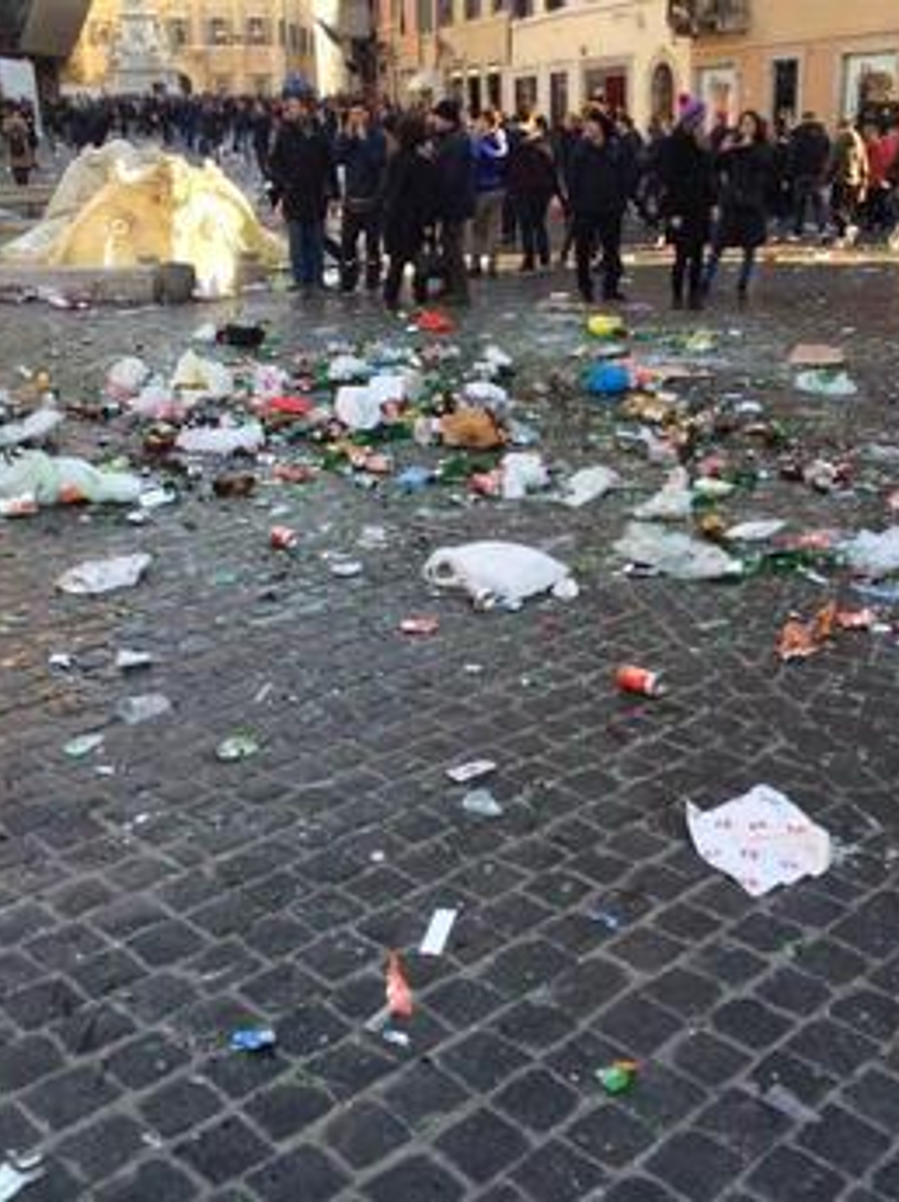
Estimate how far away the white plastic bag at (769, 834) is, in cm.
362.9
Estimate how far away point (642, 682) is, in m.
4.547
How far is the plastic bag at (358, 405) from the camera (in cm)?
805.5
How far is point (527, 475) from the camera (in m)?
6.840
